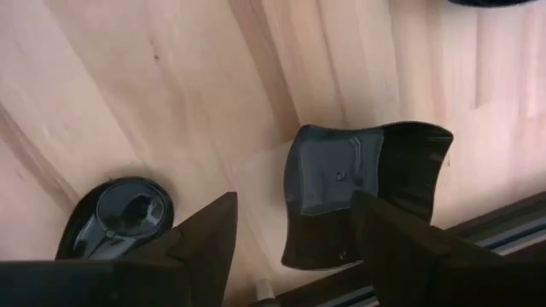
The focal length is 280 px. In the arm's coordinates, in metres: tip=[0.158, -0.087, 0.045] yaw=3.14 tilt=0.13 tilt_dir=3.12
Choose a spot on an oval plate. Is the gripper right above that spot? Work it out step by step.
Oval plate: at (119, 217)
Where the gripper would land: (276, 151)
Error right in the picture: about -0.090 m
Error up in the picture: about -0.032 m
Picture right, in the arm's axes = (cos(yaw), sin(yaw)) = (cos(3.14), sin(3.14)) = (-1.000, 0.002)
Picture up, in the arm's axes = (-sin(yaw), cos(yaw)) = (-0.002, -1.000)
Move = error right * picture right + error up * picture up = -0.090 * (-1.000, 0.002) + (-0.032) * (-0.002, -1.000) = (0.090, 0.032) m
Target = tip + move = (0.158, -0.087) + (0.090, 0.032) = (0.248, -0.055) m
Length of the move = sqrt(0.090^2 + 0.032^2) = 0.096 m
Lined up (within 0.02 m)? 0.096 >= 0.02, so no
